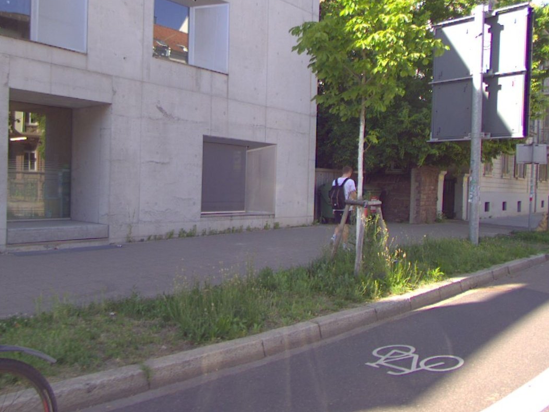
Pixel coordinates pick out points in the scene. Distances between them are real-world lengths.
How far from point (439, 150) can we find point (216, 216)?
8.40 m

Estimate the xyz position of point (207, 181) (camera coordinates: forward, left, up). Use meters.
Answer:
(14.23, 1.86, 0.65)

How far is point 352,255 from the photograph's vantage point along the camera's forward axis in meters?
8.92

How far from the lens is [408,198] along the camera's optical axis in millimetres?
22252

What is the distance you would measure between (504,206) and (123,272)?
2562 cm

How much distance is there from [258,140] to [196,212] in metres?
3.25

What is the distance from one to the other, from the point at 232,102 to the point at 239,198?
2.70 meters

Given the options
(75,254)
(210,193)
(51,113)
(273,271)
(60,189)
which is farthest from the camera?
(210,193)

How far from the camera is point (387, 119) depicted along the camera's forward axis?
2047 centimetres

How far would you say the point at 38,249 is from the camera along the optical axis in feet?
32.6

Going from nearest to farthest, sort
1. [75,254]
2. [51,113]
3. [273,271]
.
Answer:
[273,271], [75,254], [51,113]

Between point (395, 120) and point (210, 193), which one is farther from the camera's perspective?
point (395, 120)

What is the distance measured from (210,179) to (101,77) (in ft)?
14.4

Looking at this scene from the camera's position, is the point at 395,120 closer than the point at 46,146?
No

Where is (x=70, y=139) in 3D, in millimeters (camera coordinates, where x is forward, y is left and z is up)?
(12292, 5072, 1573)

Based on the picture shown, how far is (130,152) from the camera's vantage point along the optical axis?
1170 centimetres

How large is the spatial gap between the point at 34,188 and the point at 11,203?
0.65 meters

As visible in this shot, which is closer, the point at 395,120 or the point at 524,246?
the point at 524,246

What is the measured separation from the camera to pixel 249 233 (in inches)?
574

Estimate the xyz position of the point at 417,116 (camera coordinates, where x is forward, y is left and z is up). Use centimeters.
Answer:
(1845, -468, 289)

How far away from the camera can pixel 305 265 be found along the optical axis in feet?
29.1

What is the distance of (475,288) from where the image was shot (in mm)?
9061

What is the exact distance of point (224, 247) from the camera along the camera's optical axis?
1131 cm
